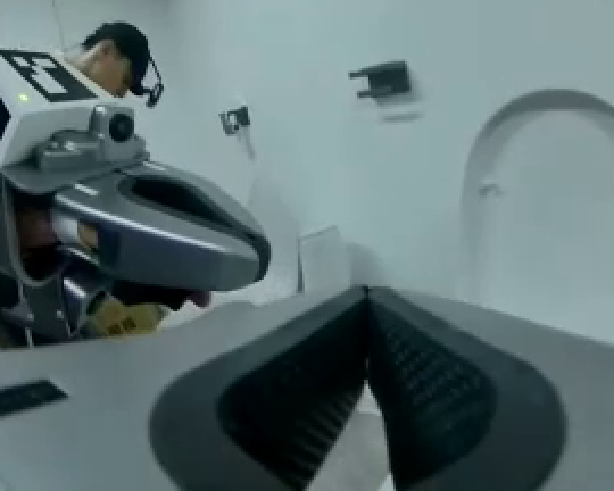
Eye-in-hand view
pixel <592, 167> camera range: 43.6 cm
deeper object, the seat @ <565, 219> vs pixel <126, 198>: the seat @ <565, 219>
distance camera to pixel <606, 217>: 44.6 cm
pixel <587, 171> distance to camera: 44.5 cm
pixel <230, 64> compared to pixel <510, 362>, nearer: pixel <510, 362>
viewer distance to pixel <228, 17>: 156.6 cm
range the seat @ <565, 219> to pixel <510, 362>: 59.2 cm
